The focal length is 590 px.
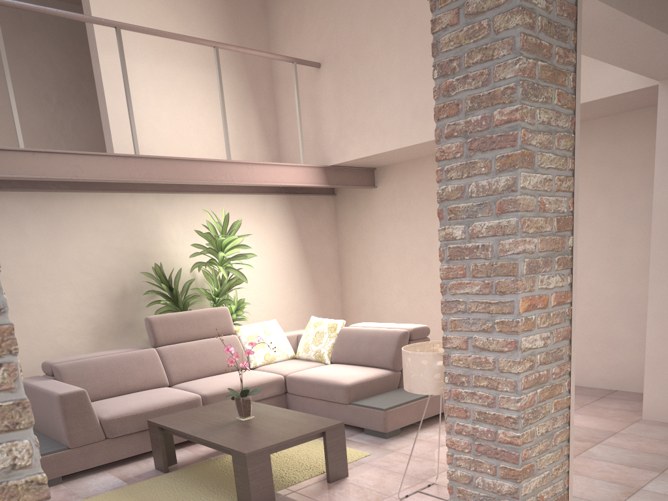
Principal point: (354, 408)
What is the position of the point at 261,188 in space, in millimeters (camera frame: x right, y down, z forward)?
(-1009, -2405, 6474)

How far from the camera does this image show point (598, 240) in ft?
16.4

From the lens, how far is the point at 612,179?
190 inches

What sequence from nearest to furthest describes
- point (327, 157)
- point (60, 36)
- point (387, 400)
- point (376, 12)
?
point (387, 400) → point (376, 12) → point (327, 157) → point (60, 36)

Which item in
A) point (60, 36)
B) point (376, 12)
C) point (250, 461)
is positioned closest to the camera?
point (250, 461)

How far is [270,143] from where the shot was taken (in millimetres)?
6602

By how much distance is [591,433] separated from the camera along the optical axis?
13.4 feet

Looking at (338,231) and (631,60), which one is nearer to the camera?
(631,60)

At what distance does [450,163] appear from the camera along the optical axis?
2.41 metres

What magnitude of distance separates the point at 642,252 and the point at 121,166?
4.26 m

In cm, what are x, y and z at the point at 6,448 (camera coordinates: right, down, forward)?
(-67, 8, 114)

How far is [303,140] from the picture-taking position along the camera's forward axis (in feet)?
20.9

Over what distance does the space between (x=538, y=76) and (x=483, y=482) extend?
163 centimetres

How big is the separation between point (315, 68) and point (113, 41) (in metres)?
1.91

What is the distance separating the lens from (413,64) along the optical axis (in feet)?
16.9

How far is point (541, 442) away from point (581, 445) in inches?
57.8

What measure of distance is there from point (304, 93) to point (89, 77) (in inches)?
104

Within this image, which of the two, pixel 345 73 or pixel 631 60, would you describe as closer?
pixel 631 60

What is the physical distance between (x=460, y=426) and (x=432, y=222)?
411 cm

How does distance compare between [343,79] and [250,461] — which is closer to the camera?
[250,461]

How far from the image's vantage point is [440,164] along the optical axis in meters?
2.45

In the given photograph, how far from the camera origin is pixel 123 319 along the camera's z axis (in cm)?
565

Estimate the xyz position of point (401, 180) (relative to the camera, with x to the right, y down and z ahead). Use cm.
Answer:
(51, -246, 639)
